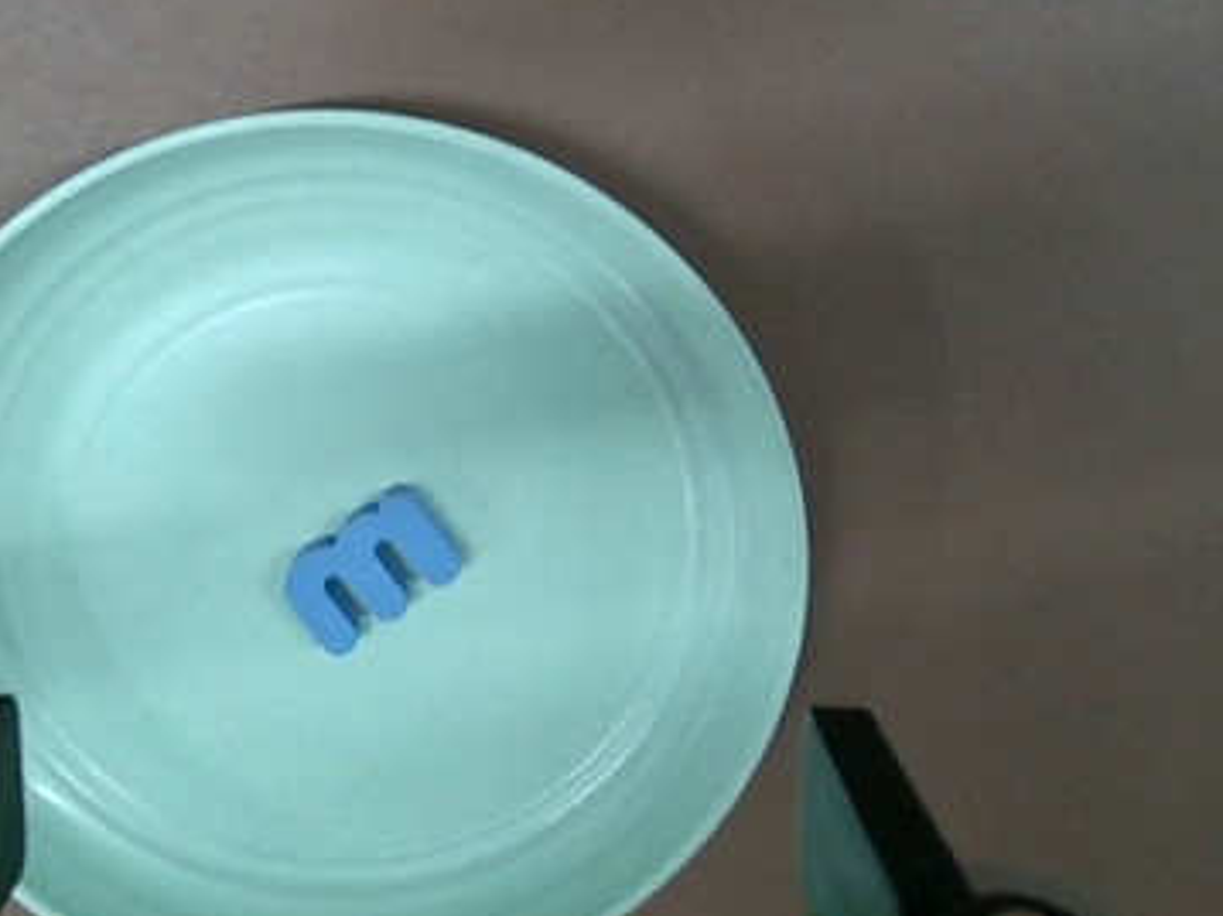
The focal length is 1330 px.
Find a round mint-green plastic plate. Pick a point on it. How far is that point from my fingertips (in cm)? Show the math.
Where the fingertips would meet: pixel (416, 772), depth ≈ 16.4 cm
Round mint-green plastic plate: pixel (264, 322), depth ≈ 28.5 cm
Ahead = object depth − fingertip depth = 28.5 − 16.4 = 12.1 cm
Right of the fingertips ≈ -4.0 cm
Down from the fingertips ≈ -5.1 cm
Total distance = √(ahead² + right² + down²) = √(12.1² + (-4.0)² + (-5.1)²) = 13.7 cm
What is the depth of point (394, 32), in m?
0.281
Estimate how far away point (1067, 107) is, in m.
0.289
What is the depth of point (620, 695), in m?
0.299
